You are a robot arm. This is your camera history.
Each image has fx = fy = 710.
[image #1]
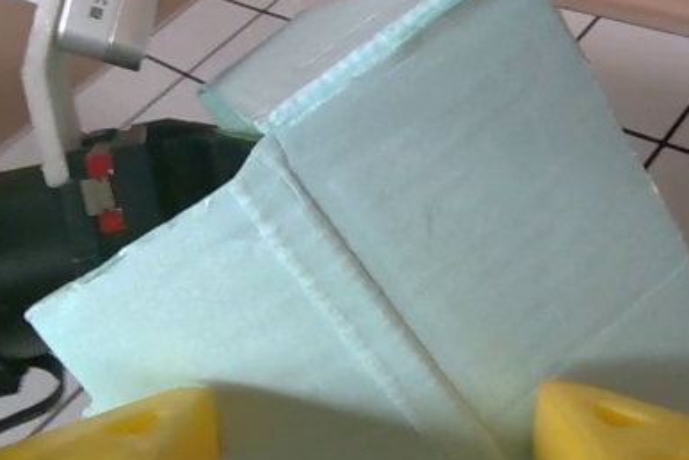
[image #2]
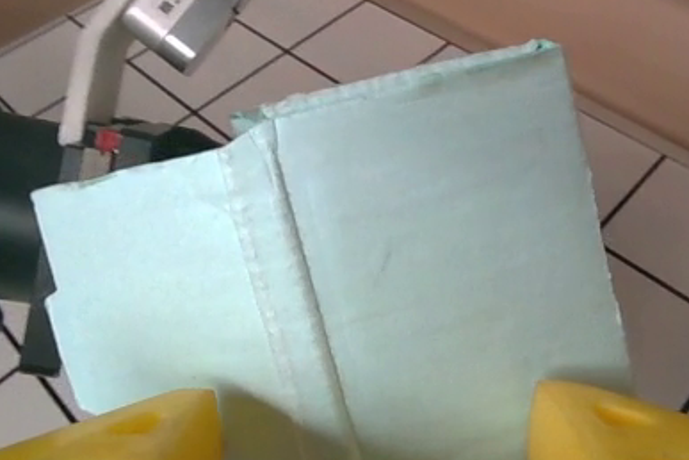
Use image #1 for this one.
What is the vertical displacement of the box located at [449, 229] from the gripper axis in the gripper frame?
1 inch up.
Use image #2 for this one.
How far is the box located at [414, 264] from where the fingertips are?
1 inch.
